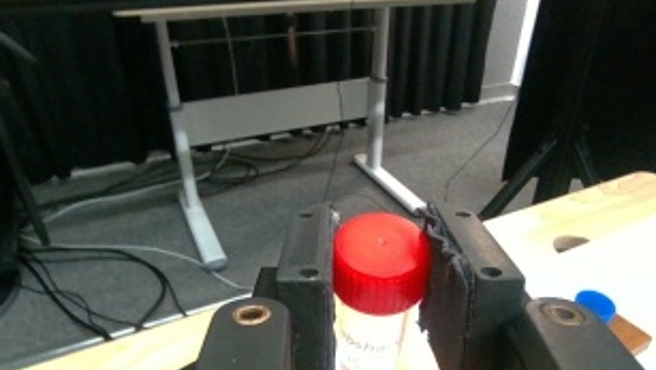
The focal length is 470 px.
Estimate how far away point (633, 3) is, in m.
1.18
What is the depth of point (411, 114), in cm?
250.4
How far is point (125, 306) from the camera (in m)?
1.29
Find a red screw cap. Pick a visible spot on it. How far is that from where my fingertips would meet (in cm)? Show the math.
Where the fingertips would meet: pixel (374, 258), depth ≈ 11.4 cm
Red screw cap: pixel (381, 247), depth ≈ 8.8 cm
Ahead = object depth - fingertip depth = 8.8 - 11.4 = -2.6 cm
Right of the fingertips ≈ -0.1 cm
Down from the fingertips ≈ -0.4 cm
Straight-line distance = sqrt(ahead^2 + right^2 + down^2) = sqrt((-2.6)^2 + (-0.1)^2 + (-0.4)^2) = 2.6 cm
